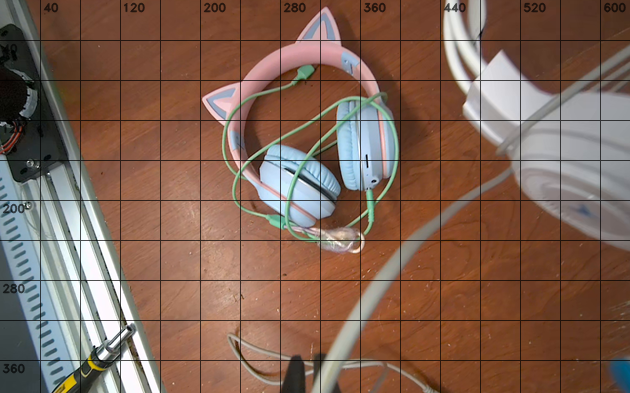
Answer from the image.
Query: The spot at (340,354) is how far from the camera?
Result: 85mm
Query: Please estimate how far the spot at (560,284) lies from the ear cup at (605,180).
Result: 241mm
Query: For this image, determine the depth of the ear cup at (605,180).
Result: 128mm
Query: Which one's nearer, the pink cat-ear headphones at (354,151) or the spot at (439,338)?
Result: the pink cat-ear headphones at (354,151)
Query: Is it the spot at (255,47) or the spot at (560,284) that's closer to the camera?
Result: the spot at (560,284)
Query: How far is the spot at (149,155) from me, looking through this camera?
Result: 360mm
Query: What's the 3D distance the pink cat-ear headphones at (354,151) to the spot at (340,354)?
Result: 195mm
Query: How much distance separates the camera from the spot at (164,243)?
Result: 345mm
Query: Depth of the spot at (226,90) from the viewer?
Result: 334mm
